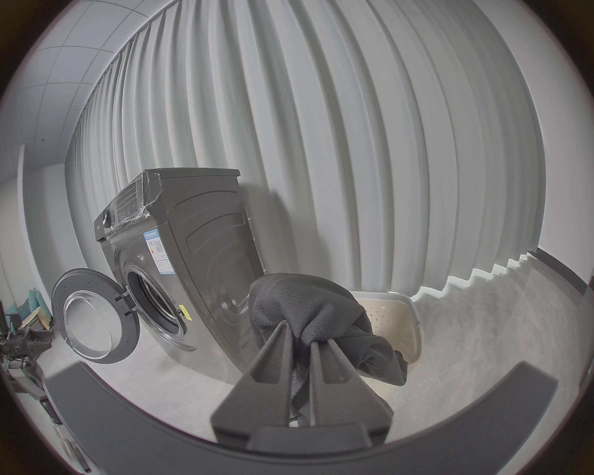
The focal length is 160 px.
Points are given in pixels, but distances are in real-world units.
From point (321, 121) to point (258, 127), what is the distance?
31.5cm

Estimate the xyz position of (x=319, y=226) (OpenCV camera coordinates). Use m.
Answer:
(0.110, -0.054, 0.831)

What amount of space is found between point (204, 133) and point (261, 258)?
2.481ft

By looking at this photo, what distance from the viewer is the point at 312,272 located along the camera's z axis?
875 mm

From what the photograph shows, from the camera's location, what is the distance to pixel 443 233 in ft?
2.227

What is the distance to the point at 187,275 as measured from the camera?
1.101ft

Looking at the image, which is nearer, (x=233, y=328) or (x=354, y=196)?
(x=233, y=328)

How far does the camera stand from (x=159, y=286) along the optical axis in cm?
36.7

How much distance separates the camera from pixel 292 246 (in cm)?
83.0

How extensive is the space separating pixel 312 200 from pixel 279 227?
0.740 feet

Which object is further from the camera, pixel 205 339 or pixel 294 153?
pixel 294 153

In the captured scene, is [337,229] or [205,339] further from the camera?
[337,229]

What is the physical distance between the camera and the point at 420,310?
714mm

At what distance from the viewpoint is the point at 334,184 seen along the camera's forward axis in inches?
27.58

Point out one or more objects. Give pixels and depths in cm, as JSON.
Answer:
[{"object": "garment", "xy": [309, 303], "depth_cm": 8.5}]

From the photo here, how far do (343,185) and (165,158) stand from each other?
1114 mm

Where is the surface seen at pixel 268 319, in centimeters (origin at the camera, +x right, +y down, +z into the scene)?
(-2.0, 5.5, 9.8)

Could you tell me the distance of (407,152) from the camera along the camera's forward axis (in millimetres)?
598
